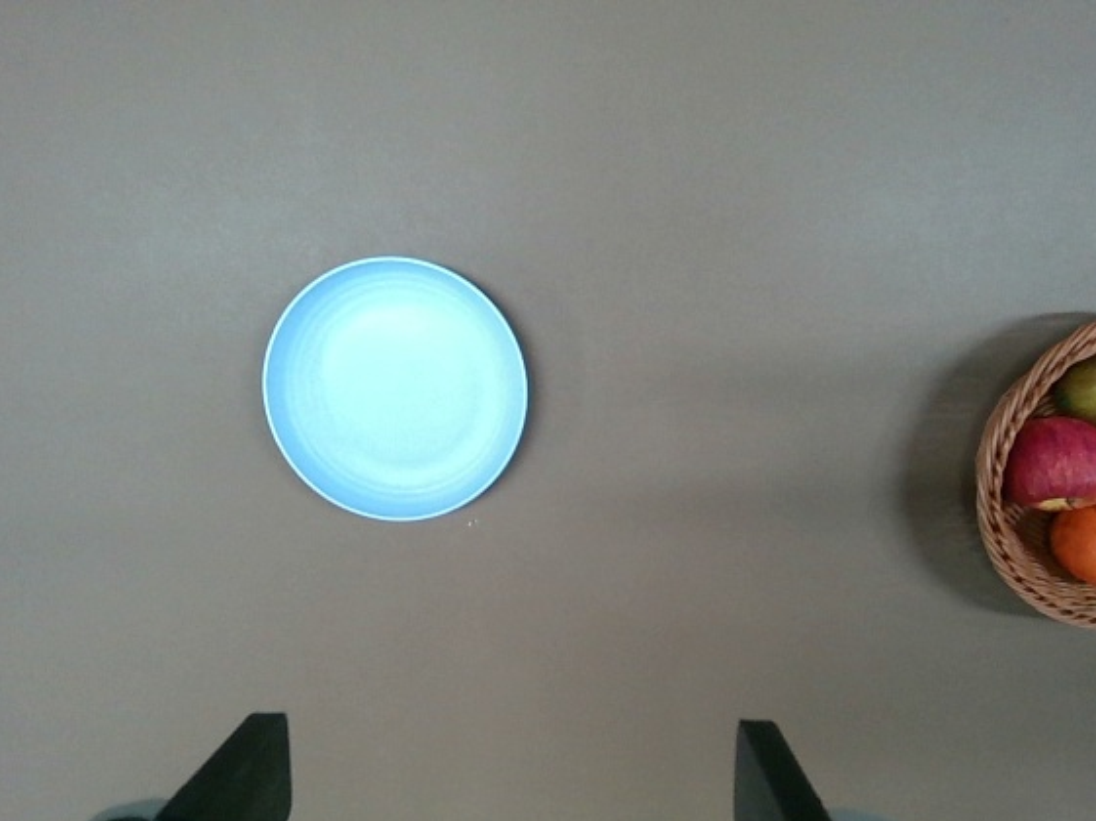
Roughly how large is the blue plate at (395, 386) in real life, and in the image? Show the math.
Physical size ≈ 19.8 cm
Opposite edges: (264, 388), (526, 388)
Apparent size = 526 − 264 = 262 px
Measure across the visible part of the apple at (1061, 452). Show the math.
Physical size ≈ 6.5 cm
Opposite edges: (1061, 417), (1061, 509)
Apparent size = 509 − 417 = 92 px
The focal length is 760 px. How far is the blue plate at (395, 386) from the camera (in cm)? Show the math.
Depth = focal length × physical size / apparent size = 760 × 19.8 / 262 = 57.4 cm
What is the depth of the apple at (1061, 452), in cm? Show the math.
Depth = focal length × physical size / apparent size = 760 × 6.5 / 92 = 53.7 cm
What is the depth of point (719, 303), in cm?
57.8
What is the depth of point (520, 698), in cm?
65.3
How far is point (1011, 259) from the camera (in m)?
0.570
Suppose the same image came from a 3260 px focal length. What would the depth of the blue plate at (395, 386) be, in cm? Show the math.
Depth = focal length × physical size / apparent size = 3260 × 19.8 / 262 = 246.4 cm
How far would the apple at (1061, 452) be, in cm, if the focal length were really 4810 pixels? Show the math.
Depth = focal length × physical size / apparent size = 4810 × 6.5 / 92 = 339.8 cm
